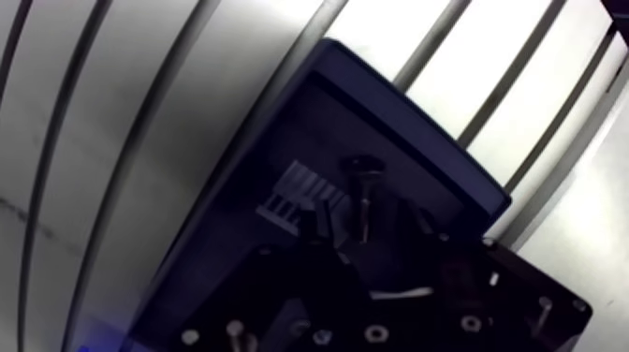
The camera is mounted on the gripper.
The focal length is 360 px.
Question: Need depth of the dark bolt at (363, 195) from the camera. Round it.
Answer: 18 cm

Question: Can you tell how far the point at (173, 202) is from the camera? Round it.
Answer: 19 cm

Question: Is the point at (576, 335) in front of the point at (308, 139), as seen from the camera? Reply YES or NO.
Answer: YES

Question: Please identify which of the point at (347, 154) and the point at (109, 287) is nearest the camera.
Answer: the point at (347, 154)

